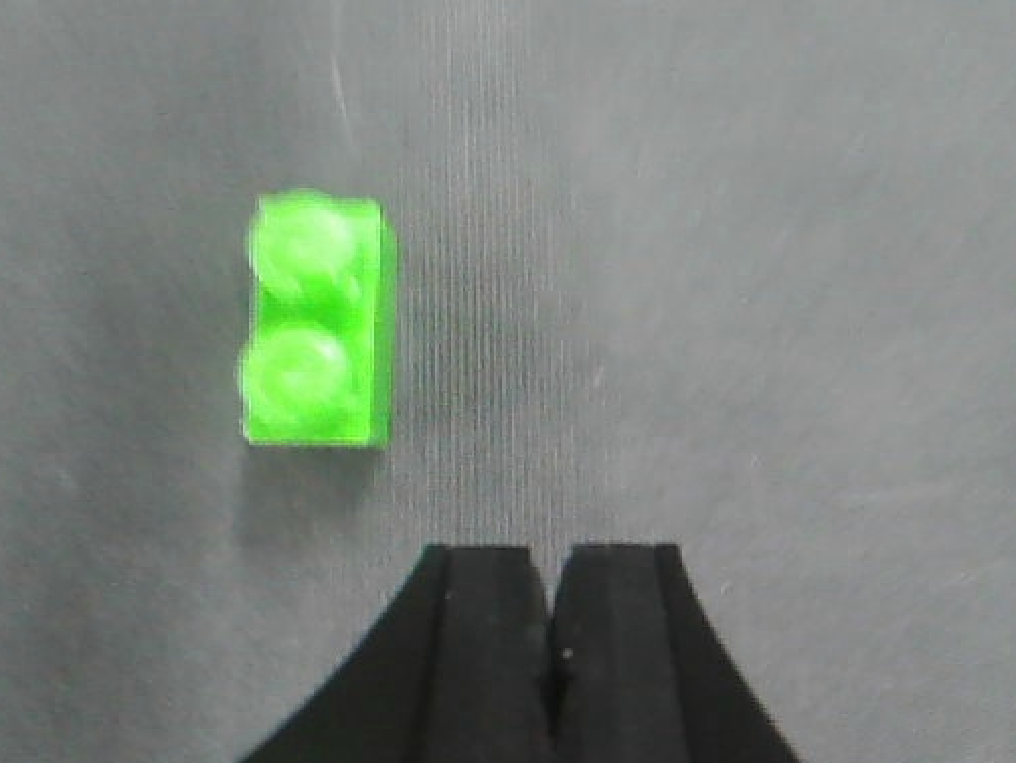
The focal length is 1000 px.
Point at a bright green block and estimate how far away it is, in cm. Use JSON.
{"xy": [320, 351], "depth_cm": 24.1}
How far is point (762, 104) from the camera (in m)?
0.298
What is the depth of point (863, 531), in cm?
28.1
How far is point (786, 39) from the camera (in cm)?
30.1
